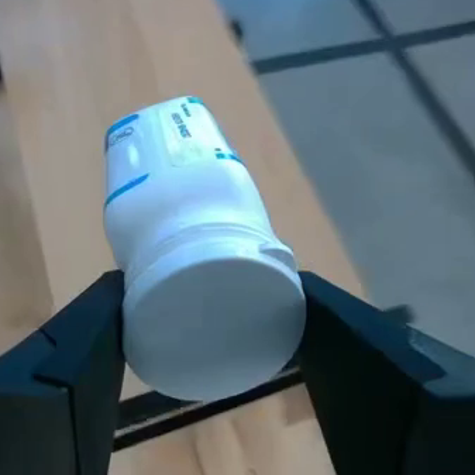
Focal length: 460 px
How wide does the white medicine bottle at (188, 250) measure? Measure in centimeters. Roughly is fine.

~4 centimeters.

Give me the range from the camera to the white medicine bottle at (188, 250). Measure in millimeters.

~87 millimeters.

